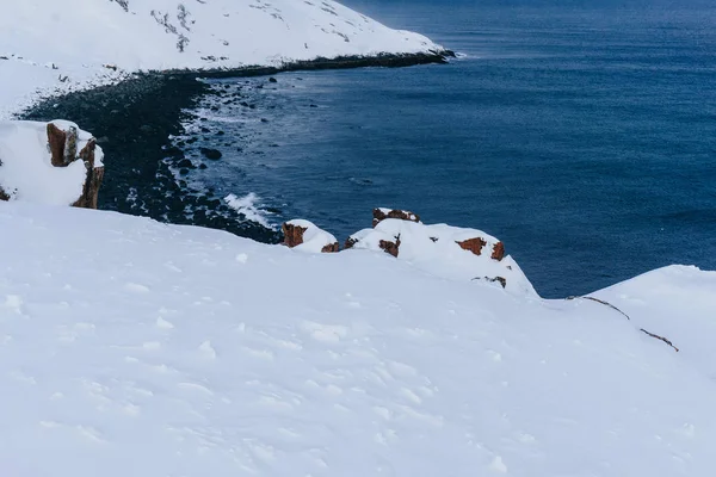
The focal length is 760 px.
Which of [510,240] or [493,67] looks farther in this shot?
[493,67]

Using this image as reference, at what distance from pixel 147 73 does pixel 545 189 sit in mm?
35683

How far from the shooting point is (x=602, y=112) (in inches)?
2251

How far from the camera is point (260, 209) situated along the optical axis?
32.3m

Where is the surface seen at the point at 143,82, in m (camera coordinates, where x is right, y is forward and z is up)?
(-15.85, 56.00, 11.52)

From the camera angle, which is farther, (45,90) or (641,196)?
(45,90)

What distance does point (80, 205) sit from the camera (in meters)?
20.5

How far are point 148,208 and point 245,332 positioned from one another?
19727 mm

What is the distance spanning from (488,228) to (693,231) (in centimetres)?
887

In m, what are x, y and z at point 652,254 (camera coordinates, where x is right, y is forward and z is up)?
(11.64, 29.94, -0.64)

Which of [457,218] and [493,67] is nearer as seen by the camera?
[457,218]

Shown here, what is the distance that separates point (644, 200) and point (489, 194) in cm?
743

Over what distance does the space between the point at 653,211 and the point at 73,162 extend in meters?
25.7

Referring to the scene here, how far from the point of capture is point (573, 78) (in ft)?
241

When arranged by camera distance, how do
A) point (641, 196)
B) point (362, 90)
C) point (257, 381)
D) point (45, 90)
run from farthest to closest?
point (362, 90), point (45, 90), point (641, 196), point (257, 381)

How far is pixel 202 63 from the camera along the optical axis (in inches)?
2591

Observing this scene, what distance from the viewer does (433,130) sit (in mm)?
50562

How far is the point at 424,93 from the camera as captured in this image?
212ft

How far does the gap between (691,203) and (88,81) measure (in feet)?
128

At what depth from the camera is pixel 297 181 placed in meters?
37.1

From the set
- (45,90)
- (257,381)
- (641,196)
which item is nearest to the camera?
(257,381)

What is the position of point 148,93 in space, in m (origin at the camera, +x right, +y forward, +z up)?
(-14.64, 52.91, 10.14)

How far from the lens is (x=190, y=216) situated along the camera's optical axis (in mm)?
29984
